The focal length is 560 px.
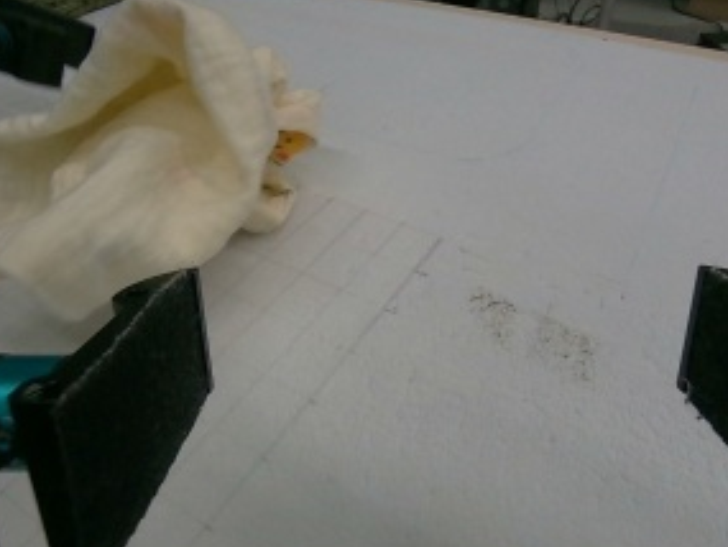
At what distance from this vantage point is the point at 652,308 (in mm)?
204

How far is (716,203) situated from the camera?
0.815 ft

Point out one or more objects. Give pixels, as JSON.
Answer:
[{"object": "cloth", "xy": [123, 146]}]

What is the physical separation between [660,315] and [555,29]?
0.292 metres

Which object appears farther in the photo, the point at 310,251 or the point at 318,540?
the point at 310,251

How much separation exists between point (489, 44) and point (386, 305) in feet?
0.871

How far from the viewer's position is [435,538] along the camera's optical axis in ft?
0.489

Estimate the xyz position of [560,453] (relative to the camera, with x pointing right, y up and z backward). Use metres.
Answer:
(0.059, -0.054, -0.164)

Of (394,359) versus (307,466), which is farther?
(394,359)

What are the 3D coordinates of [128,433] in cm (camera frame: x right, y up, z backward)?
(-3.1, -2.1, -7.4)

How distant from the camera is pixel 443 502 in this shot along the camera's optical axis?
6.15 inches

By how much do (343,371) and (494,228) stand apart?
0.323ft

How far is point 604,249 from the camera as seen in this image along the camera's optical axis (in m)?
0.230

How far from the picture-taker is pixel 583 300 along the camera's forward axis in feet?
0.686

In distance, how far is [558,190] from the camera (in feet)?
0.859

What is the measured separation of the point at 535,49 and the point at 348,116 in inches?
6.12

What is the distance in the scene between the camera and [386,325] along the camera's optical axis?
0.674ft

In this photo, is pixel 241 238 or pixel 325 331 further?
pixel 241 238
